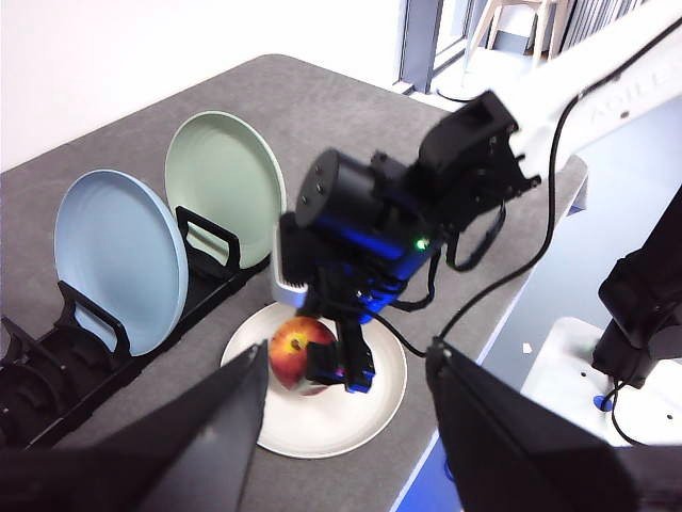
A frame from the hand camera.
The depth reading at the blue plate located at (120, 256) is fifty-four centimetres.
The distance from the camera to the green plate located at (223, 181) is sixty-three centimetres.
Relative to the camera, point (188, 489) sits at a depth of eight centimetres.
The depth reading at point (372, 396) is fifty-two centimetres.
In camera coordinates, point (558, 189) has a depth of eighty-three centimetres.
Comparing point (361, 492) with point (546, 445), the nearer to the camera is point (546, 445).
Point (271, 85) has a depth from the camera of one hundred five centimetres.
